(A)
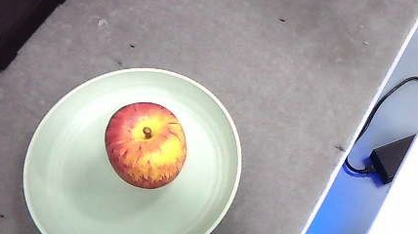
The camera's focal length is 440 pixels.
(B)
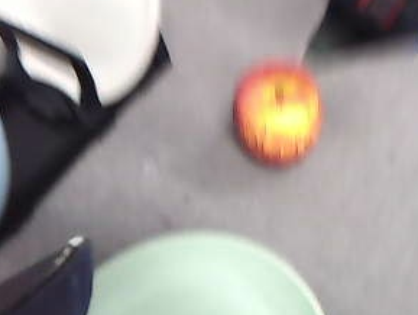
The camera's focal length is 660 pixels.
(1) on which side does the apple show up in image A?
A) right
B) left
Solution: B
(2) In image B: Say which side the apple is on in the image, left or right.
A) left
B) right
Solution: B
